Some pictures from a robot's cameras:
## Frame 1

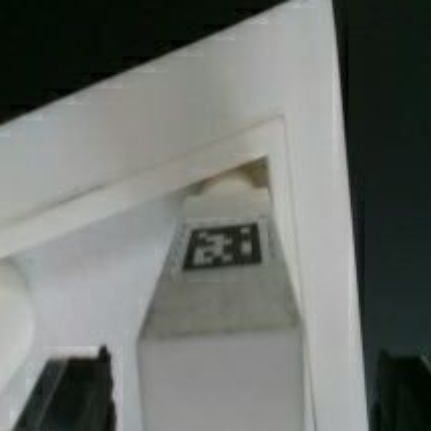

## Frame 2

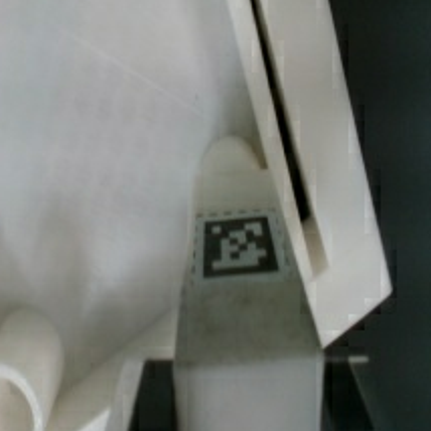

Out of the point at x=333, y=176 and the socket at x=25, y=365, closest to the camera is the point at x=333, y=176.
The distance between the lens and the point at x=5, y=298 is 16.5 centimeters.
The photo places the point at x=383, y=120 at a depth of 14.6 centimeters.
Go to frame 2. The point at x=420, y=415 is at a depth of 18.4 centimeters.
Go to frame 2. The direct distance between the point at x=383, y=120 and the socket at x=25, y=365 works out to 17.7 centimeters.
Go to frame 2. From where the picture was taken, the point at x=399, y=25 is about 13.7 centimeters away.
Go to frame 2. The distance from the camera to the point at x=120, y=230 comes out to 15.7 centimeters.
